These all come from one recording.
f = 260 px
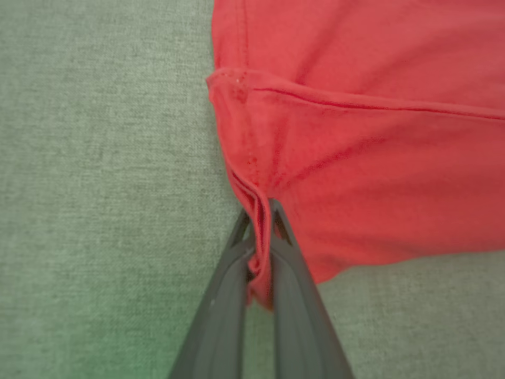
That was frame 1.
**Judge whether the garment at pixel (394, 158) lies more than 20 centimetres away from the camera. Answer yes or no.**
No.

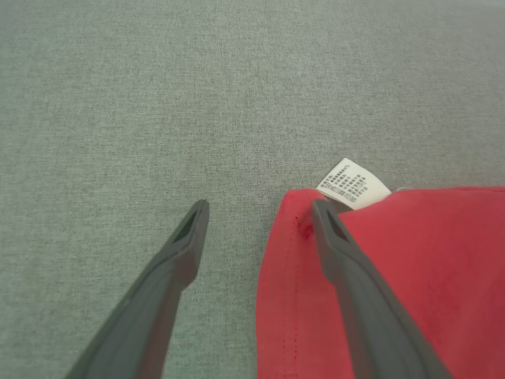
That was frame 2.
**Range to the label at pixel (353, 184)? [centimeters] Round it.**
Approx. 14 centimetres.

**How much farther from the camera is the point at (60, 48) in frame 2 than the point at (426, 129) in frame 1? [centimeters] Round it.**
3 centimetres.

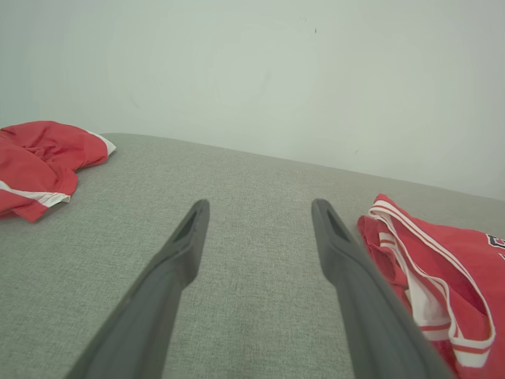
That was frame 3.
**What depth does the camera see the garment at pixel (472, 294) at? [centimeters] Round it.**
Approx. 21 centimetres.

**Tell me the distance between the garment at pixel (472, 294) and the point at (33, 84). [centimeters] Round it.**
Approx. 92 centimetres.

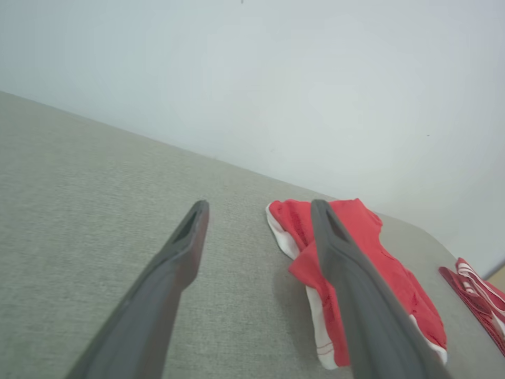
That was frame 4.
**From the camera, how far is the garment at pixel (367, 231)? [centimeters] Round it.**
Approx. 26 centimetres.

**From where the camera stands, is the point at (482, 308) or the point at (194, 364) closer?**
The point at (194, 364).

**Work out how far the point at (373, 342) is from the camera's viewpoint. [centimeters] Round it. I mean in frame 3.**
Approx. 6 centimetres.

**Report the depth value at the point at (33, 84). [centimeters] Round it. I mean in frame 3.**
Approx. 62 centimetres.

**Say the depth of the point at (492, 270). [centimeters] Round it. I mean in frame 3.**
Approx. 23 centimetres.

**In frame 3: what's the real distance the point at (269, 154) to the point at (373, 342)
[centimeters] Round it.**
Approx. 63 centimetres.

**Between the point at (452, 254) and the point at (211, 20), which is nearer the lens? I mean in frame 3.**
The point at (452, 254).

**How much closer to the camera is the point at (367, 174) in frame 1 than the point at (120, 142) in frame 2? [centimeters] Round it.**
2 centimetres.

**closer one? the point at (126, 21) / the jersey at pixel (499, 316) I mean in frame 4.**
The jersey at pixel (499, 316).

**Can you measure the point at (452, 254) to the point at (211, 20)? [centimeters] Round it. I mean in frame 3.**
Approx. 60 centimetres.

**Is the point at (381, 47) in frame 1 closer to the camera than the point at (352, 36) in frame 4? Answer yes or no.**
Yes.

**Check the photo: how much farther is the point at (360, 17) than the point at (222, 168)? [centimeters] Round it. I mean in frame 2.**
Approx. 6 centimetres.

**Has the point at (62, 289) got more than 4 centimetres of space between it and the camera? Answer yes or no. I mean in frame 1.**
Yes.

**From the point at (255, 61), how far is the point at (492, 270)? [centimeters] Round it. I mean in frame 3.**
Approx. 56 centimetres.

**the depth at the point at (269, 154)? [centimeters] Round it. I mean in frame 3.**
Approx. 67 centimetres.

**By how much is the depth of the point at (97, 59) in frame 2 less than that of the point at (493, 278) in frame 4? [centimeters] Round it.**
91 centimetres.

